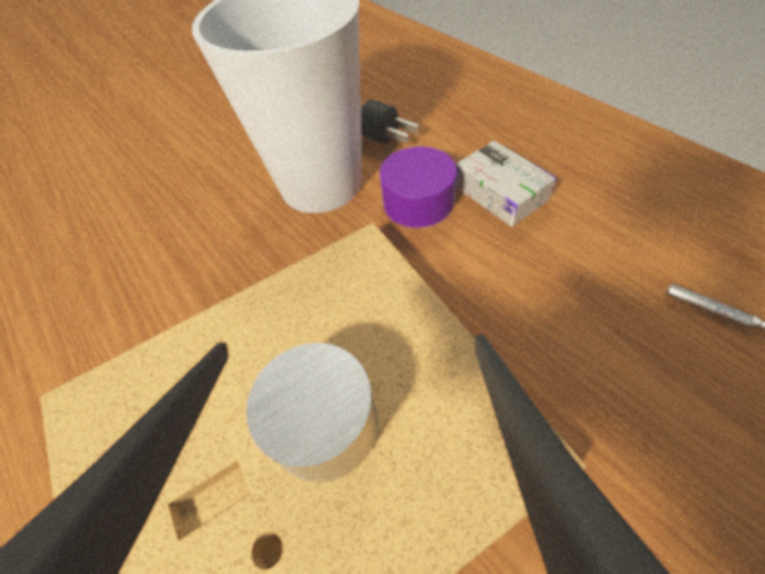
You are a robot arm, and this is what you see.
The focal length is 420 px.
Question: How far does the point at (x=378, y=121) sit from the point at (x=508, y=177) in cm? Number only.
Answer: 10.2

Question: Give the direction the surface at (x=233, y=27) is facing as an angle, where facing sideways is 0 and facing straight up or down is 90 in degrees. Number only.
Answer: 7

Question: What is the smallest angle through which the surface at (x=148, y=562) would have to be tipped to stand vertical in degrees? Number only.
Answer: 90

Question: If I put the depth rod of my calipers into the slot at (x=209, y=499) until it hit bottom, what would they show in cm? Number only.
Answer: 0.9

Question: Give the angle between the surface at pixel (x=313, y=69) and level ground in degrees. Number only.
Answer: 83

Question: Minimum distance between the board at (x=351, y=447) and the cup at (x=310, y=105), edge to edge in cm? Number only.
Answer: 3.9

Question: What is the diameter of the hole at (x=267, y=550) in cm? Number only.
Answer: 1.2

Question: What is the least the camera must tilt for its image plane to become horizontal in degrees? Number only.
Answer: 35

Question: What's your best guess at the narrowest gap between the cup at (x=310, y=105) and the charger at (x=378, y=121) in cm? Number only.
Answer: 2.0

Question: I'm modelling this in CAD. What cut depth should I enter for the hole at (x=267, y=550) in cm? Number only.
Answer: 1.3

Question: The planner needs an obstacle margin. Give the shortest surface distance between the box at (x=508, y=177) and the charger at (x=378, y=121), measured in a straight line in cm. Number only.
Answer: 4.7

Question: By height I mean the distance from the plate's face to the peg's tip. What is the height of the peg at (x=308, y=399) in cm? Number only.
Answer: 3.0

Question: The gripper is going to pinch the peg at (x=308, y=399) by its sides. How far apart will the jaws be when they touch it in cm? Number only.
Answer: 4.7

